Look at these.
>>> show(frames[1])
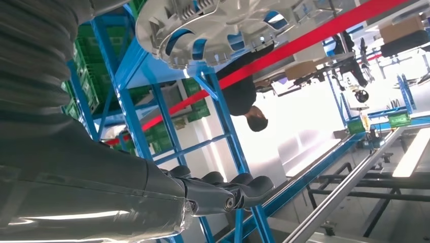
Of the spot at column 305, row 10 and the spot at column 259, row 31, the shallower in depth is the spot at column 305, row 10.
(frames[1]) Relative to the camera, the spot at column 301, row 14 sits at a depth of 484 millimeters.
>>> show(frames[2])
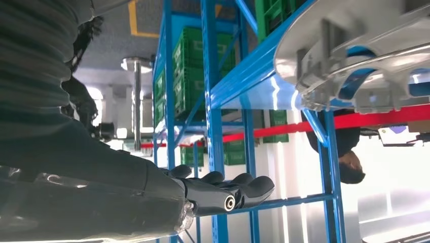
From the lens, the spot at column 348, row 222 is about 2905 millimeters away.
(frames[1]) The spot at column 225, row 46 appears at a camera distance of 558 millimeters.
